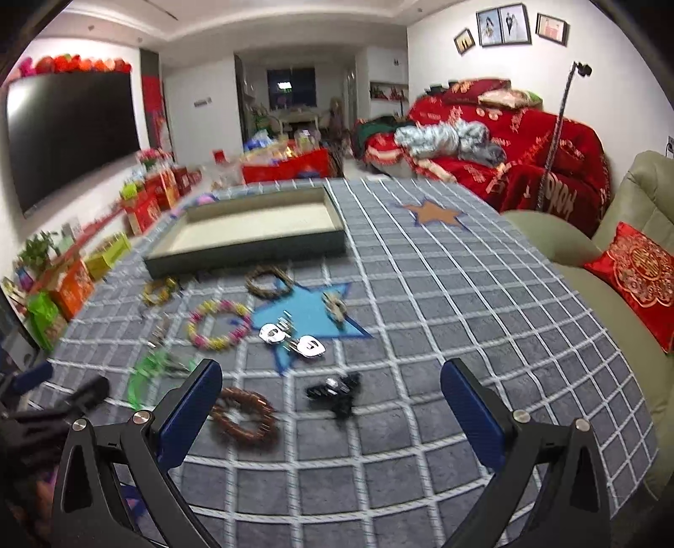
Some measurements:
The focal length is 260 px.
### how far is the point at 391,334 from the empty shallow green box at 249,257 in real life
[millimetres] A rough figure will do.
202 millimeters

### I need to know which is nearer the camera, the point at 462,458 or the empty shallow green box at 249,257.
the point at 462,458

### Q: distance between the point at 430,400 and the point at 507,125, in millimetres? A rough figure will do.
1963 millimeters

